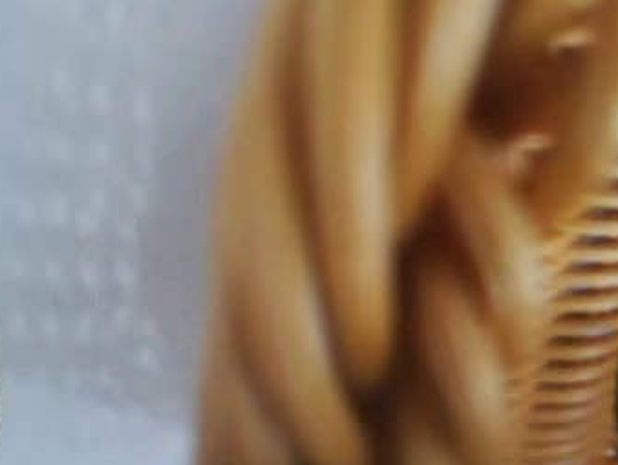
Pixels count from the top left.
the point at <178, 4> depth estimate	5.0 inches
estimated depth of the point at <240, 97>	5.5 inches
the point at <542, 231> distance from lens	5.8 inches
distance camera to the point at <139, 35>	5.0 inches
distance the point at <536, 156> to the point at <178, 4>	2.2 inches
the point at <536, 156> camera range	5.5 inches
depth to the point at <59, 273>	5.6 inches
